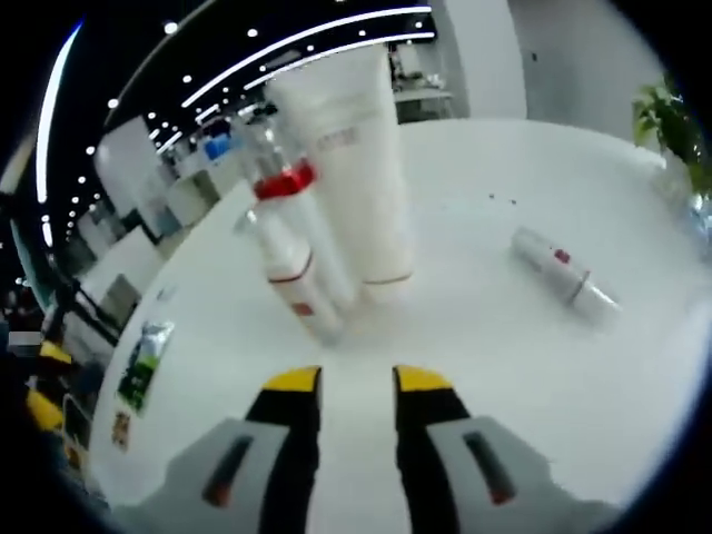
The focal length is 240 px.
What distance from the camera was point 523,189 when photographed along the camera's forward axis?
0.26 metres

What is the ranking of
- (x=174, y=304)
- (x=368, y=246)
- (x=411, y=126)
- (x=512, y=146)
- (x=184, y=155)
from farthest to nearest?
(x=184, y=155), (x=411, y=126), (x=512, y=146), (x=174, y=304), (x=368, y=246)

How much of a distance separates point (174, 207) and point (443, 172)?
12.465 feet

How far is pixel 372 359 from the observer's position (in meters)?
0.17

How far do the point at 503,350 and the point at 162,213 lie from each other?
442.3cm

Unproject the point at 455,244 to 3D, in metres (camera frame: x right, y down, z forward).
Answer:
(0.102, -0.021, 0.226)

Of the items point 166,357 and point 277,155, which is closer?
point 277,155

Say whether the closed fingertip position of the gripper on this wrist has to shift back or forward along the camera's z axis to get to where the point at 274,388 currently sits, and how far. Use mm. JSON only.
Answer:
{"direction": "back", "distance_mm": 49}

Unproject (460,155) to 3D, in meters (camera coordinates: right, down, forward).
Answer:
(0.201, -0.213, 0.388)

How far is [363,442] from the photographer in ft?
0.40

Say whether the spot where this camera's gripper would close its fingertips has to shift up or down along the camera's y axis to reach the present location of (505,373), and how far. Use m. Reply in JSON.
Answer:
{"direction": "down", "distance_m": 0.020}

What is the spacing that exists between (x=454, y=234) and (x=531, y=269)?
93 mm

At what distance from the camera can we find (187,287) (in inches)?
12.47

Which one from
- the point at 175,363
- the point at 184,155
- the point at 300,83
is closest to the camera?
the point at 300,83

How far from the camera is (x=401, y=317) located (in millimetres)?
185

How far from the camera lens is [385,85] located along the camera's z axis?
0.09 meters

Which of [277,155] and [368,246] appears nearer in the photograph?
[277,155]

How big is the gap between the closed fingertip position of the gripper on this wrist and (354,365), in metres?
0.04

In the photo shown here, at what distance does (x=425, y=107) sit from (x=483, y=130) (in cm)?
266.2

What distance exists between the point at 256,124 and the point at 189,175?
343.6 centimetres

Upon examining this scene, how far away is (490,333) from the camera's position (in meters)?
0.15

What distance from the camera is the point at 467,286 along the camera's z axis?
0.611ft

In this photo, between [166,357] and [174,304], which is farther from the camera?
[174,304]

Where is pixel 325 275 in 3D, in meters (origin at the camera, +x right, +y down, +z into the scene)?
(-0.020, 0.007, 0.150)

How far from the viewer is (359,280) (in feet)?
0.58

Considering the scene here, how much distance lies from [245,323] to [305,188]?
17.3 centimetres

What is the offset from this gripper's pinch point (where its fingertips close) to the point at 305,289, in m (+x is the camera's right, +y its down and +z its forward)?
(-0.042, -0.040, 0.009)
